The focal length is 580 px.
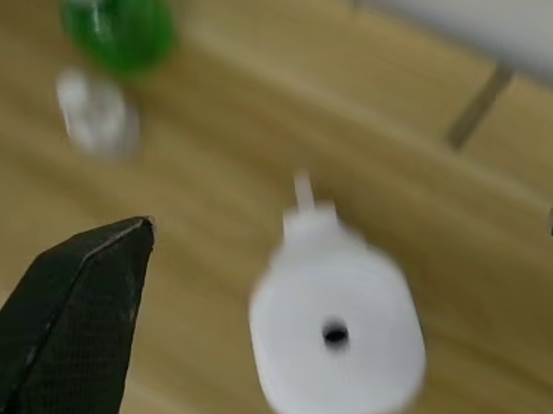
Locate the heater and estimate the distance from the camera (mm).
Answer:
(338, 333), 197 mm

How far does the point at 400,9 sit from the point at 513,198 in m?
0.104

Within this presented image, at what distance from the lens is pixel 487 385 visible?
0.711ft

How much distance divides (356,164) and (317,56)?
0.187 feet

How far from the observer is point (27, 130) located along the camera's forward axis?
26.9 cm

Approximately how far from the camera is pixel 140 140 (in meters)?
0.262

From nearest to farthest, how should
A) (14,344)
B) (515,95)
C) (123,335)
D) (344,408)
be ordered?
(14,344) → (123,335) → (344,408) → (515,95)

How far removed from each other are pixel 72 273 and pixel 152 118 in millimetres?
199

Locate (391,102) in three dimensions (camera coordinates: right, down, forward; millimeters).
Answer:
(52, -47, 258)

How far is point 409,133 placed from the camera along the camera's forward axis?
0.252 meters

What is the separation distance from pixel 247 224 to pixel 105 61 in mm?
98

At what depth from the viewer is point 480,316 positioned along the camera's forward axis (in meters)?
0.225

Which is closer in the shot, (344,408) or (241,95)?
(344,408)

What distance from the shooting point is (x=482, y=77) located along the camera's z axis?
26.0 centimetres

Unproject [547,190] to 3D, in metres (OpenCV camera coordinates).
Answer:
(0.115, -0.007, 0.240)

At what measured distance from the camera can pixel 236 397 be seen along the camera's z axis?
22.9cm

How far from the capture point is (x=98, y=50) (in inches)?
9.86

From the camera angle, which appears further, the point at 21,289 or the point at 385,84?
the point at 385,84
